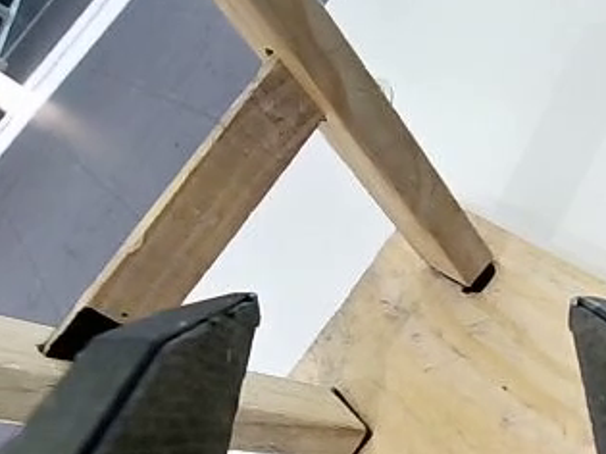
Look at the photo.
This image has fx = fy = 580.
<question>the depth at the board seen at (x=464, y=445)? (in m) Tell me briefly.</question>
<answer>0.229 metres, roughly.</answer>
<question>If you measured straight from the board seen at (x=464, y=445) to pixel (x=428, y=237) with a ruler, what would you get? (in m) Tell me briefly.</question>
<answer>It's about 0.089 metres.</answer>
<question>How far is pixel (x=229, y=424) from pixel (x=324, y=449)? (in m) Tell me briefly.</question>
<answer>Straight line: 0.175 metres.</answer>
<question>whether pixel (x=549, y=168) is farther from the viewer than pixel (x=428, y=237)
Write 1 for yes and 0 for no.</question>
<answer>1</answer>
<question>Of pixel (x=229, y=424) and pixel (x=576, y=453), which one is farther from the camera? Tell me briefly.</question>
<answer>Farther: pixel (x=576, y=453)</answer>
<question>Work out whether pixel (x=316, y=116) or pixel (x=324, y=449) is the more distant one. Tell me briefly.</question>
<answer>I'd go with pixel (x=324, y=449).</answer>
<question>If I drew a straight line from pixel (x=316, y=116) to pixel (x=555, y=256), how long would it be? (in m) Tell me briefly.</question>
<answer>roughly 0.122 metres</answer>
